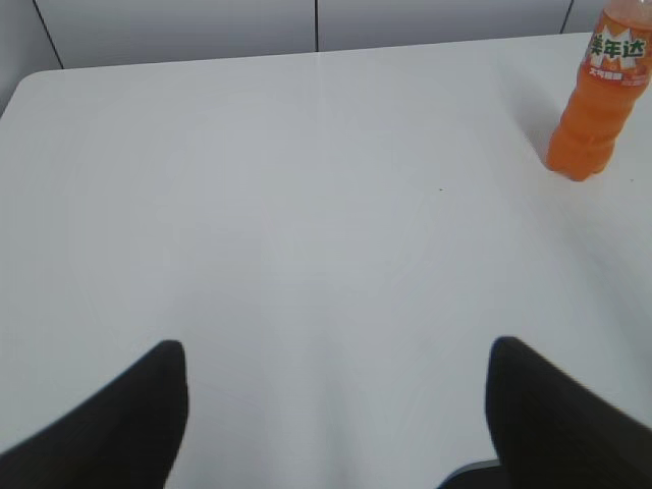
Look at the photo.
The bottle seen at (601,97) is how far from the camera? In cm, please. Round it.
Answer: 46 centimetres
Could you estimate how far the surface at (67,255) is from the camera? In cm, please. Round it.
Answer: 46 centimetres
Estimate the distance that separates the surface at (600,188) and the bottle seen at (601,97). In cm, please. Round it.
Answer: 9 centimetres
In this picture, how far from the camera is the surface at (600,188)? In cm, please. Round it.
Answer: 50 centimetres
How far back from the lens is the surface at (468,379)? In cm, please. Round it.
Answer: 37 centimetres
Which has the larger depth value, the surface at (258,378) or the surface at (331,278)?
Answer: the surface at (331,278)
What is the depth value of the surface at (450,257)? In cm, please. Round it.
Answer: 44 centimetres
